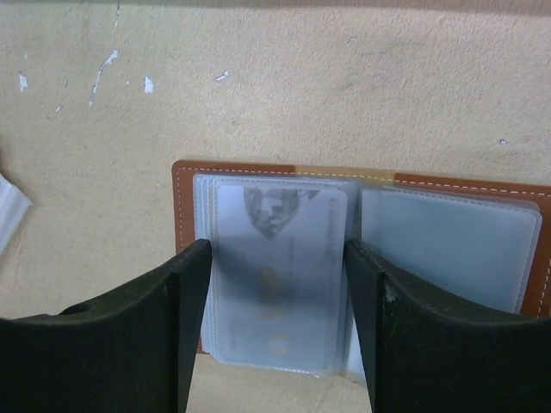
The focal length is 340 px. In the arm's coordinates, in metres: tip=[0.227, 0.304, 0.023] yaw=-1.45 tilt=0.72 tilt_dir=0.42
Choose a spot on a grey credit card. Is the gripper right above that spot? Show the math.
Grey credit card: pixel (280, 215)
Spot straight below the gripper: (278, 247)
Offset right in the picture ≈ 0.002 m
Offset up in the picture ≈ 0.015 m
Picture right, in the arm's axes = (cos(yaw), sin(yaw)) = (cos(-1.45), sin(-1.45)) = (0.121, -0.993)
Picture up, in the arm's axes = (-sin(yaw), cos(yaw)) = (0.993, 0.121)
Move = offset right · picture right + offset up · picture up = 0.002 · (0.121, -0.993) + 0.015 · (0.993, 0.121) = (0.015, 0.000) m
New position = tip + move = (0.227, 0.304) + (0.015, 0.000) = (0.242, 0.304) m
Distance to move = √(0.015² + 0.000²) = 0.015 m
Lined up (within 0.02 m)? 0.015 < 0.02, so yes
